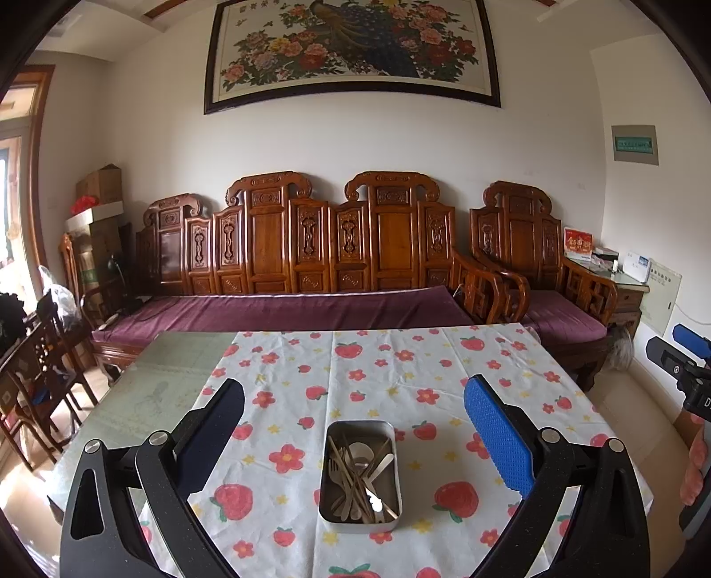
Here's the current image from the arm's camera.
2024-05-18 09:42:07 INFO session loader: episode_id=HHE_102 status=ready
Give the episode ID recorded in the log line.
HHE_102
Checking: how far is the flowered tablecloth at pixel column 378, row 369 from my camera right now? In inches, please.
27.6
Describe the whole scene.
A living room has carved wooden seating with purple cushions along a white wall. In front is a table partly covered by a patterned cloth, with a tray of utensils between the gripper jaws. Light comes in from the left, where there are wooden chairs and stacked boxes.
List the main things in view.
Wooden sofa, armchair, table, tablecloth, utensil tray, framed picture, boxes, chairs, gripper jaws
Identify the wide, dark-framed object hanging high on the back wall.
It is a framed picture of a peacock among red and pink flowers.
